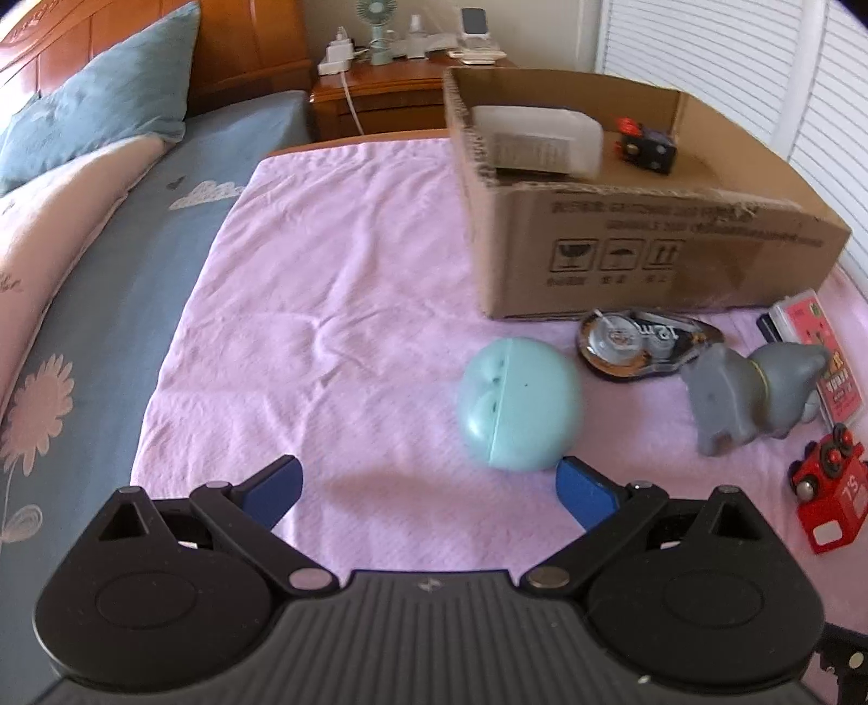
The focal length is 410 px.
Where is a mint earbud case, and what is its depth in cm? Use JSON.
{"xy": [520, 403], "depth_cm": 13.5}
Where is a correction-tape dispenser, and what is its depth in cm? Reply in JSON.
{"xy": [640, 345], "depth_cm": 17.2}
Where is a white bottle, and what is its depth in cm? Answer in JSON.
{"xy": [543, 140], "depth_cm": 21.8}
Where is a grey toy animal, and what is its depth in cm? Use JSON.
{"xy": [753, 391], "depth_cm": 12.4}
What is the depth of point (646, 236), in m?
0.153
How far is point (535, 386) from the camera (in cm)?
13.7
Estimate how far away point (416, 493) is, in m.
0.150
